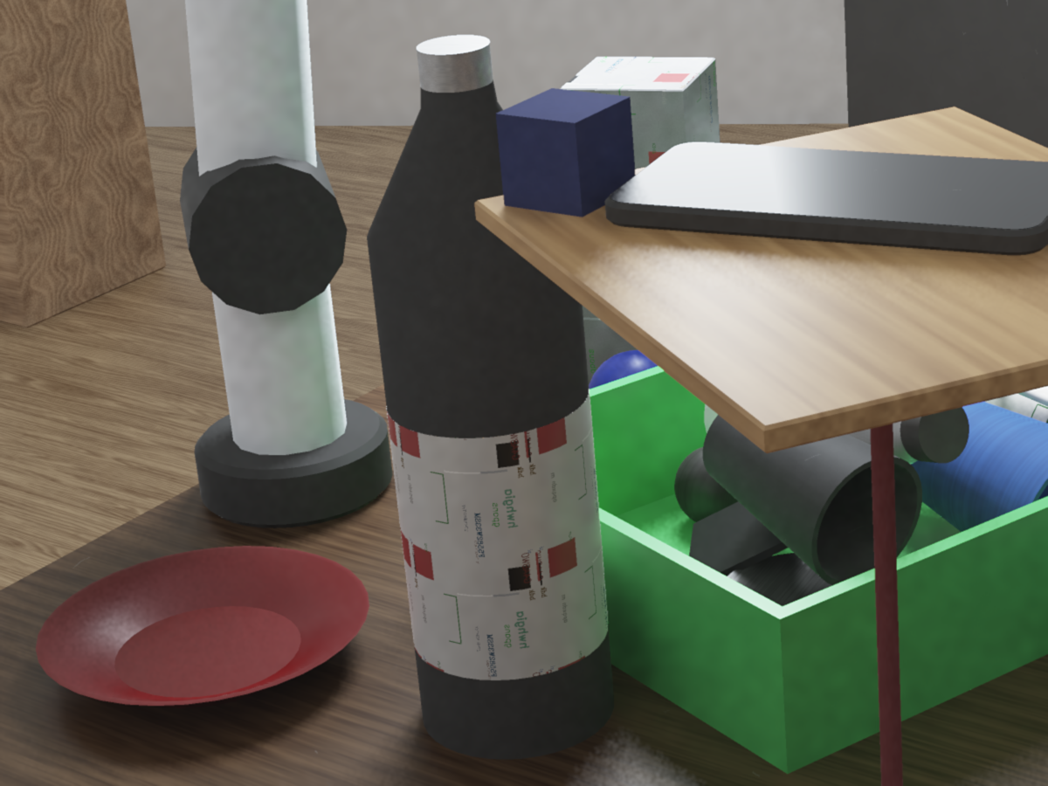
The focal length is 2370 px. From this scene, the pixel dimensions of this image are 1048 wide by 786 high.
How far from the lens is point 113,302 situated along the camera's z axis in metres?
3.598

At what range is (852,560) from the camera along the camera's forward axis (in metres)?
1.085

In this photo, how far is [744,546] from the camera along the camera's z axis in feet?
3.675

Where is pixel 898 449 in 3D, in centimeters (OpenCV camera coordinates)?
(17.3, 2.6, 109.4)

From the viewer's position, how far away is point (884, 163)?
30.74 inches

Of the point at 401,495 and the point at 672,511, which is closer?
the point at 401,495

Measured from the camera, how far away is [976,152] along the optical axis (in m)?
0.811

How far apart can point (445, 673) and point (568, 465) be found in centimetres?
11.2

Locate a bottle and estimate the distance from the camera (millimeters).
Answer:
[486,441], 986 millimeters

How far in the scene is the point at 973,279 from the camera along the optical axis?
69.8 centimetres

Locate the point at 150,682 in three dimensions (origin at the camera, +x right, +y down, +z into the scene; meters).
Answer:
(-0.178, 0.138, 1.130)

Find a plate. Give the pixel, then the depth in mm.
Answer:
(203, 626), 1178 mm

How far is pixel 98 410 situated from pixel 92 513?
335mm

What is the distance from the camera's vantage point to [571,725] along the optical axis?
104.7 centimetres

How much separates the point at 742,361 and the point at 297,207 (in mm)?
605

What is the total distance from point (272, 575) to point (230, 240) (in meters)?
0.175

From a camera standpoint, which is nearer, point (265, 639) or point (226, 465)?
point (265, 639)

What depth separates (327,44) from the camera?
434.0cm

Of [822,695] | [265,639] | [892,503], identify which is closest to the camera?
[892,503]
